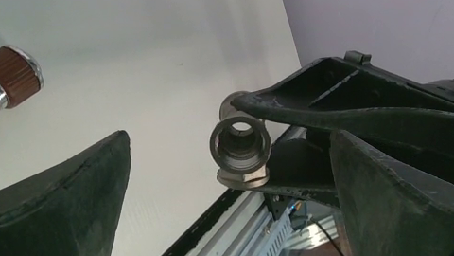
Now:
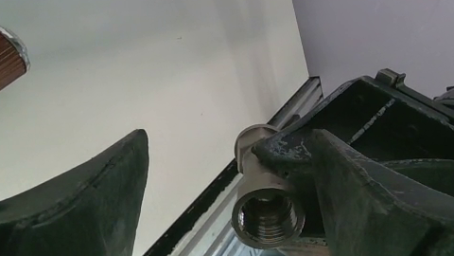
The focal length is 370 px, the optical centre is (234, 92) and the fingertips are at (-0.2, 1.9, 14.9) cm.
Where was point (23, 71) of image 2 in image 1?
[37, 88]
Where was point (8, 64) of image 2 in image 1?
[24, 81]
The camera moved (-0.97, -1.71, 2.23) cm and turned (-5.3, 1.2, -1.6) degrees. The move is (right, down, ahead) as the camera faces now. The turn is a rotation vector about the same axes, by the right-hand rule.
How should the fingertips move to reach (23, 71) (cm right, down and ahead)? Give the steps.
Same point in image 1: (37, 88)
Lens distortion: small
With the camera's turn undone = (37, 88) rotated by (5.3, -1.2, 1.6) degrees = (26, 48)
Shift in y = 48 - 71 = -23 px
Pixels from centre = 48 - 92 = -44 px
Depth = (focal length · move down - pixels from centre · move ahead) / shift = (370 · (-1.71) - (-44) · 2.23) / (-23) = (-632.7 - (-98.12)) / (-23) = -534.58 / (-23) = 23.2 cm
Right of the camera ≈ -13.4 cm
Down from the camera ≈ -1.3 cm
From the fingertips = (right, down, depth) - fingertips = (-13.4, -1.3, 23.2) - (-0.2, 1.9, 14.9) = (-13.2, -3.2, 8.3) cm
Would closing now pinch that exact spot? no
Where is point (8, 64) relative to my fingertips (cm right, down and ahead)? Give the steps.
Same point in image 1: (24, 81)
Lens distortion: small
With the camera's turn undone = (24, 81) rotated by (5.3, -1.2, 1.6) degrees = (13, 40)
Shift in y = 40 - 64 = -24 px
Pixels from centre = 40 - 92 = -52 px
Depth = (focal length · move down - pixels from centre · move ahead) / shift = (370 · (-1.71) - (-52) · 2.23) / (-24) = (-632.7 - (-115.96)) / (-24) = -516.74 / (-24) = 21.5 cm
Right of the camera ≈ -13.3 cm
Down from the camera ≈ -1.7 cm
From the fingertips = (right, down, depth) - fingertips = (-13.3, -1.7, 21.5) - (-0.2, 1.9, 14.9) = (-13.1, -3.6, 6.6) cm
Would closing now pinch that exact spot? no
